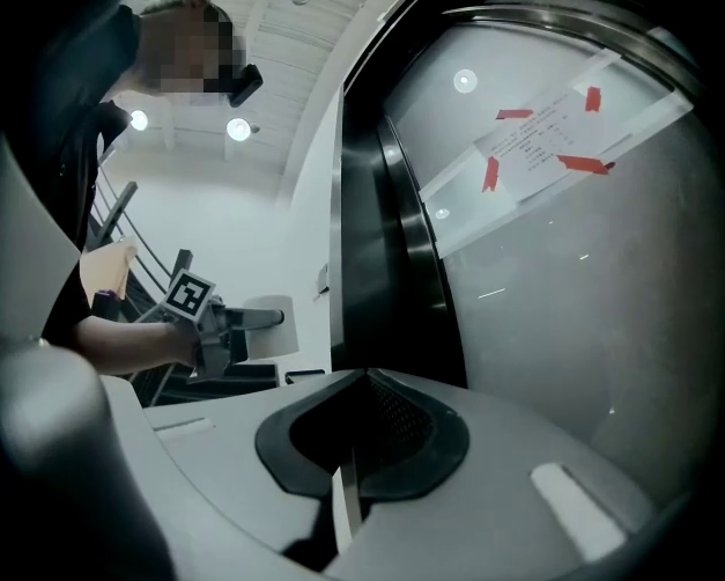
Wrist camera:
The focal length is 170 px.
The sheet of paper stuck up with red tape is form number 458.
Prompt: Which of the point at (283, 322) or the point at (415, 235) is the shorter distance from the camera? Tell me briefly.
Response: Closer: the point at (283, 322)

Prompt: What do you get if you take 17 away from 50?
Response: 33

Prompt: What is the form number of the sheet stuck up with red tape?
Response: Its form number is 458.

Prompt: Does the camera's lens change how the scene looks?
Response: Yes, the wide-angle view bends the scene and the corners fade to black.

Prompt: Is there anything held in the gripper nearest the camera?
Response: I can't see any object clearly held in it.

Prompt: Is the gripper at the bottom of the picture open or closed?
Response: It's hard to tell for certain from this angle, as the dark jaws surround a shadowy opening.

